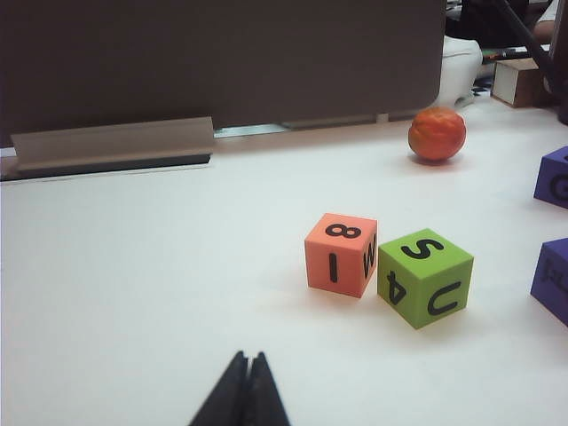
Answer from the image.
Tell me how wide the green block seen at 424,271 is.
8.0 cm.
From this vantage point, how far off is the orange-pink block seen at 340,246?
33.1 cm.
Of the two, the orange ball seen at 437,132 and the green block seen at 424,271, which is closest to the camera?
The green block.
